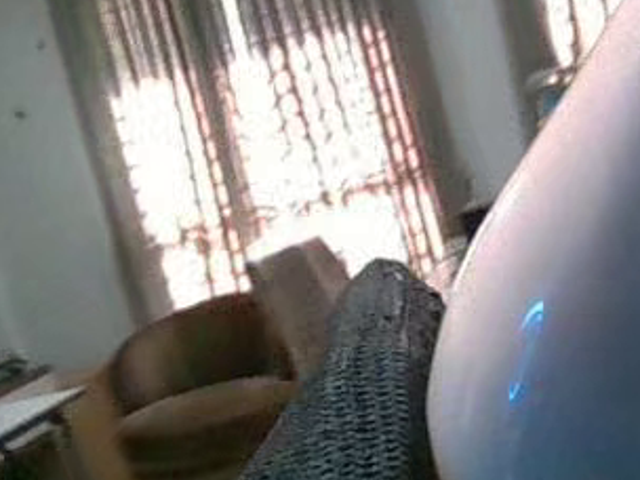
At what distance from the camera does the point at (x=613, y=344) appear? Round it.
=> Around 6 cm.
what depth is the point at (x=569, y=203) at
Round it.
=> 6 cm, roughly.
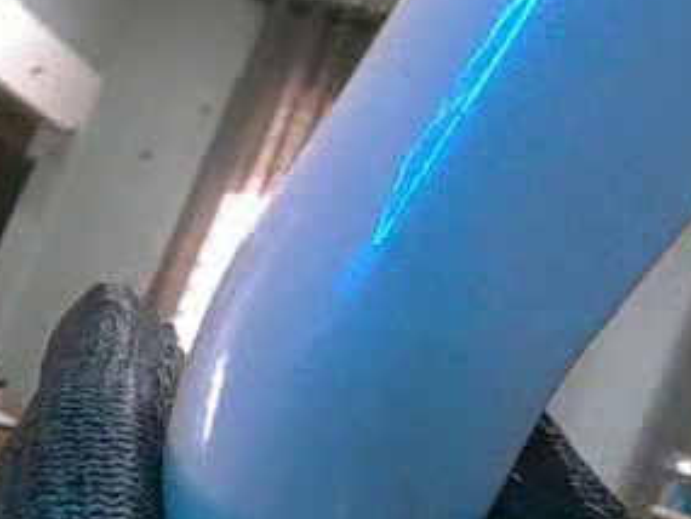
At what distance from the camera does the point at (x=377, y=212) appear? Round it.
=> Around 7 cm.
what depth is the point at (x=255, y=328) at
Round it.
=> 7 cm, roughly.
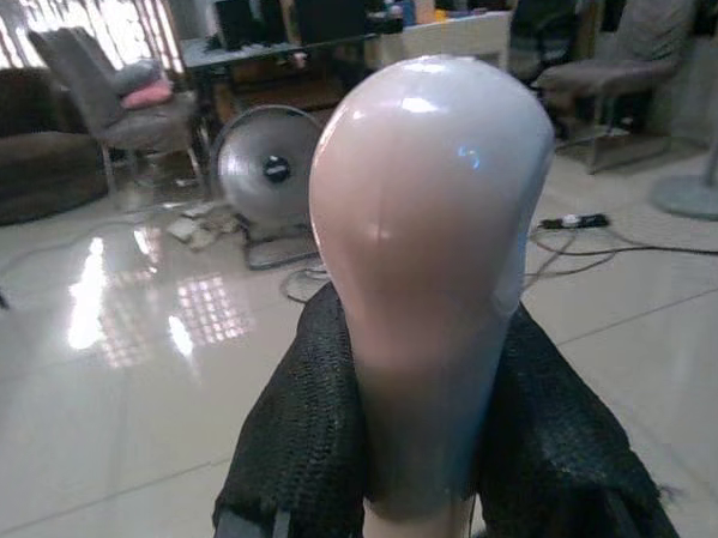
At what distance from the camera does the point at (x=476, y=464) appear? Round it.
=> Around 7 cm.
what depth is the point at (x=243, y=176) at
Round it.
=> 152 cm, roughly.
